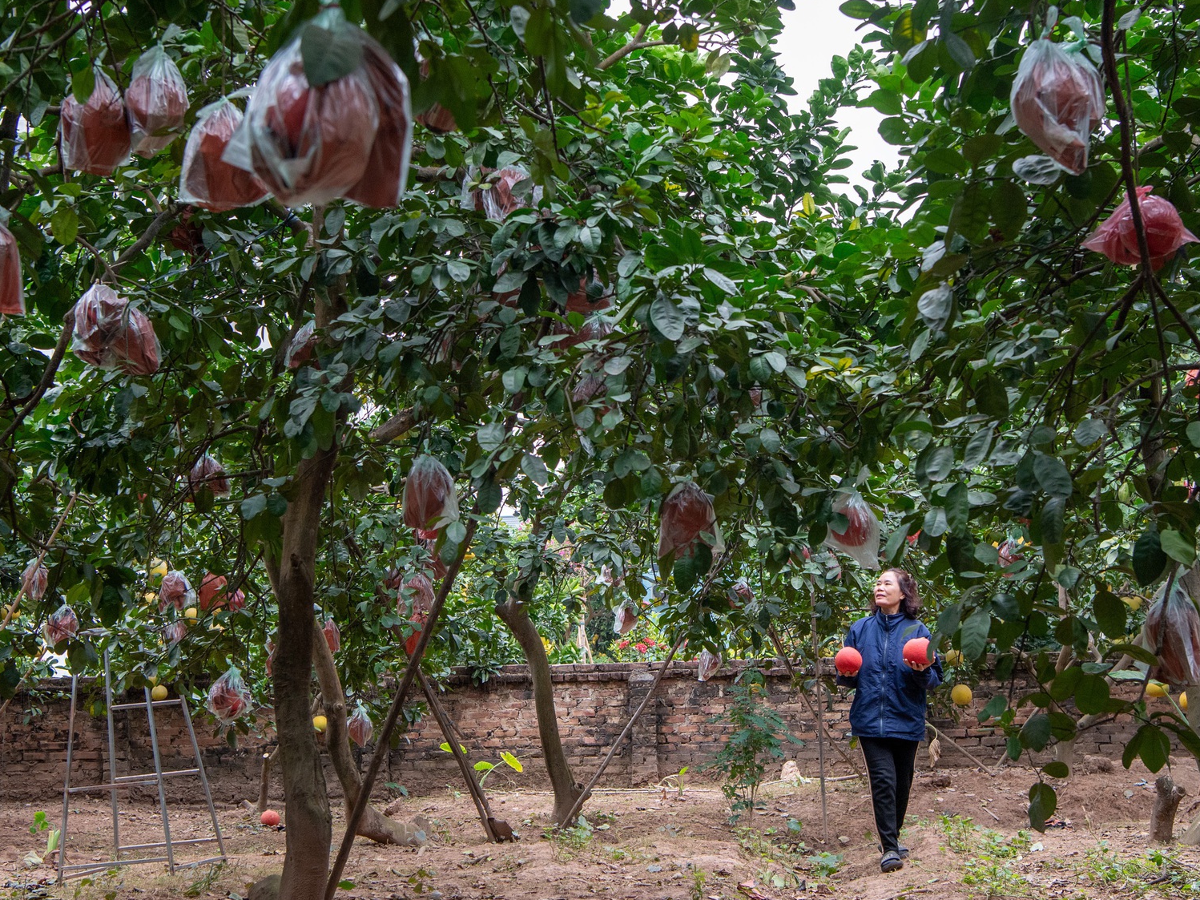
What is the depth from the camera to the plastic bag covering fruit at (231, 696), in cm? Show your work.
Edge pixels: (224, 673), (247, 714)
Real span across the view: about 22.9 cm
Apparent span = sqrt((247 - 224)^2 + (714 - 673)^2) = 47 px
Focal length: about 1090 px
Depth = focal length * real span / apparent span = 1090 * 22.9 / 47 = 531.1 cm
